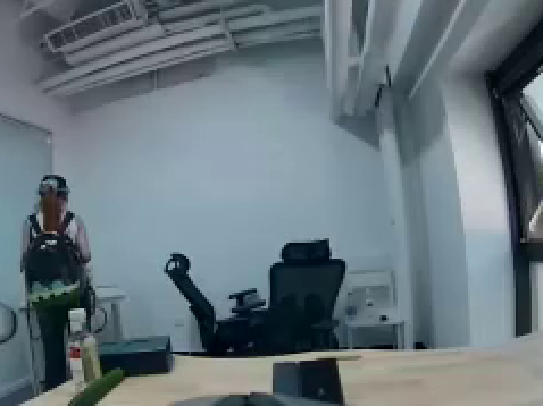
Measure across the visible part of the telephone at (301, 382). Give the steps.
Real span ≈ 11.0 cm
Endpoints: (273, 382), (339, 382)
Span in pixels = 339 − 273 = 66 px
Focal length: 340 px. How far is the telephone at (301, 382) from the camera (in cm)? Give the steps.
Distance from the camera = focal length × real span ÷ span in pixels = 340 × 11.0 ÷ 66 = 56.7 cm
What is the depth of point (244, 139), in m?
2.812
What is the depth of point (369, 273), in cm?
245.5
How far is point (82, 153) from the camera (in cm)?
318.2
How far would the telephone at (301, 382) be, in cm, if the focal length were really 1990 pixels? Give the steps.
Distance from the camera = focal length × real span ÷ span in pixels = 1990 × 11.0 ÷ 66 = 331.7 cm
